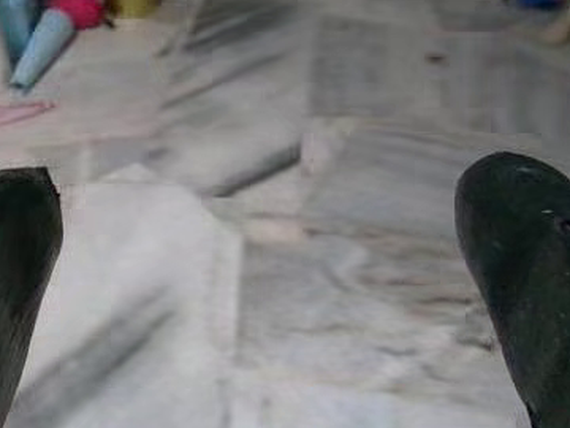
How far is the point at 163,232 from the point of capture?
1.093 meters

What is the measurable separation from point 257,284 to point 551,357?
0.953m

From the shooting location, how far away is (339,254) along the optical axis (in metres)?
1.078

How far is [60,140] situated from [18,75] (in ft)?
0.743

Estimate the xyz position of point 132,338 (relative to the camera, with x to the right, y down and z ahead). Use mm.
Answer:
(-225, 182, 948)

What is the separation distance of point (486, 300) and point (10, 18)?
1473 millimetres

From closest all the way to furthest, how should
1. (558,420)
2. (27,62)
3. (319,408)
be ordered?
(558,420)
(319,408)
(27,62)

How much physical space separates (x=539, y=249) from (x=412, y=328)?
3.052ft

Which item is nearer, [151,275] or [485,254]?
[485,254]

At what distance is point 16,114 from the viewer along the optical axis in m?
1.299

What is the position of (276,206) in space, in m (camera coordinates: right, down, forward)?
(-0.017, -0.014, 1.148)

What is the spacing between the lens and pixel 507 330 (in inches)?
3.62

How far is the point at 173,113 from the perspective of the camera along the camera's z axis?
4.342ft

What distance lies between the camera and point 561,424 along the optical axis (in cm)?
8.0

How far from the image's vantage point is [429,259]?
1077 mm

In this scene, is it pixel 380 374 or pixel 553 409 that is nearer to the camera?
pixel 553 409

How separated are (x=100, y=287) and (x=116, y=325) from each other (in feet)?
0.257

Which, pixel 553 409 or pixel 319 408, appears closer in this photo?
pixel 553 409

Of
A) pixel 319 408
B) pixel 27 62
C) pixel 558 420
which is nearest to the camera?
pixel 558 420

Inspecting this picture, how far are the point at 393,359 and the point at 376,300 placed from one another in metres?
0.099

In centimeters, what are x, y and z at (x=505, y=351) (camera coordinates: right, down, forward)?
(3.0, 1.9, 9.5)

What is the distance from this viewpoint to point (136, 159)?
47.97 inches

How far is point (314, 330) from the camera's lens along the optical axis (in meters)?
0.976
